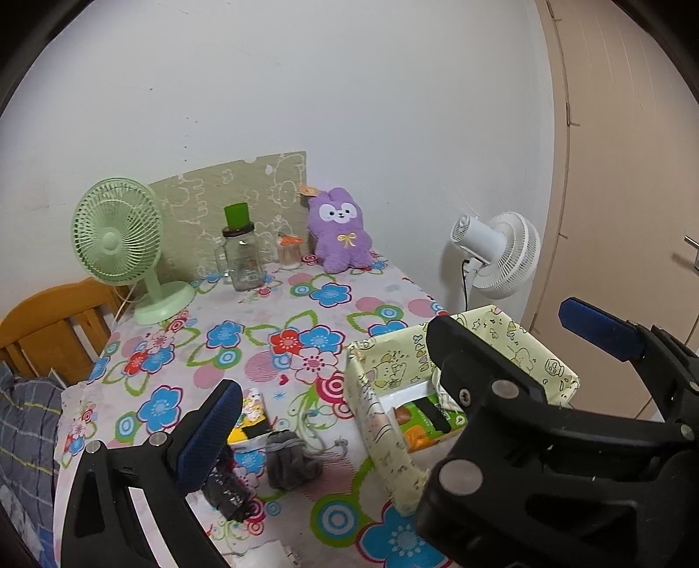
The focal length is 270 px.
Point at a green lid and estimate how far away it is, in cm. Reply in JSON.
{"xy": [237, 216], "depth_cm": 49.3}
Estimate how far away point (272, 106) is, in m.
0.50
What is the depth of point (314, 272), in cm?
62.5
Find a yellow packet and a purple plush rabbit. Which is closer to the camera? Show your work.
Yellow packet: pixel (251, 415), depth ≈ 26.9 cm
Purple plush rabbit: pixel (339, 232), depth ≈ 59.7 cm
Depths: 26.9 < 59.7
Closer: yellow packet
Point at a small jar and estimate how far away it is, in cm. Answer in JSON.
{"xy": [291, 254], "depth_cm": 62.8}
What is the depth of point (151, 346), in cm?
40.5
